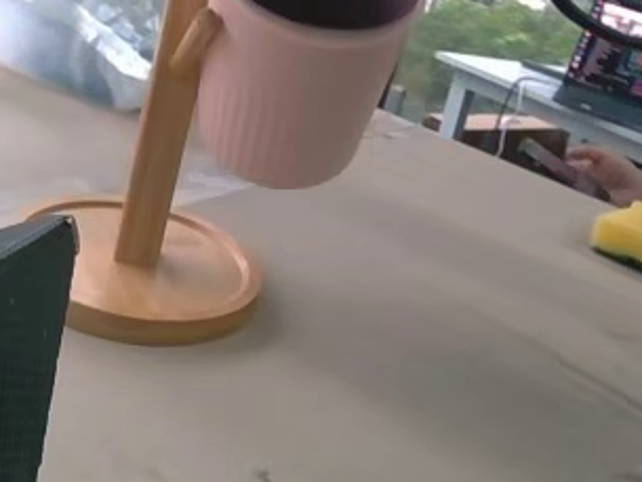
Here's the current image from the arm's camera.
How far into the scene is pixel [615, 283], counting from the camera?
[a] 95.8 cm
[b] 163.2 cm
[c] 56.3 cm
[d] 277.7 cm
c
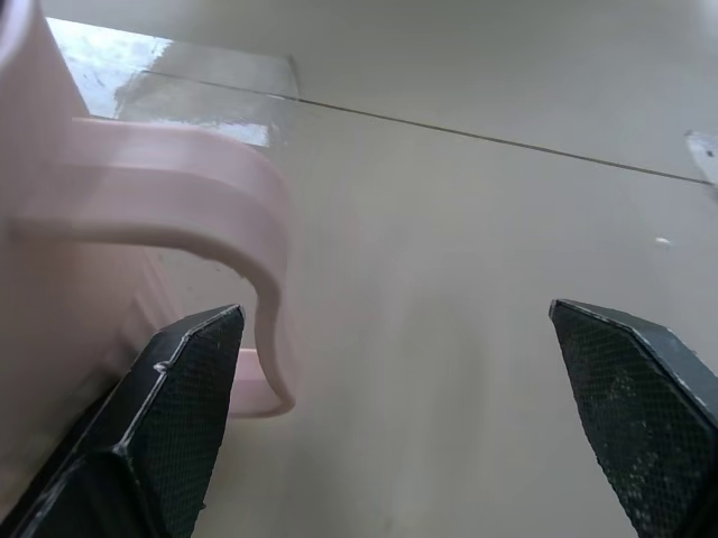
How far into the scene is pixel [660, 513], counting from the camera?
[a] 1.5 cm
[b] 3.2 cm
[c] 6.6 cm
c
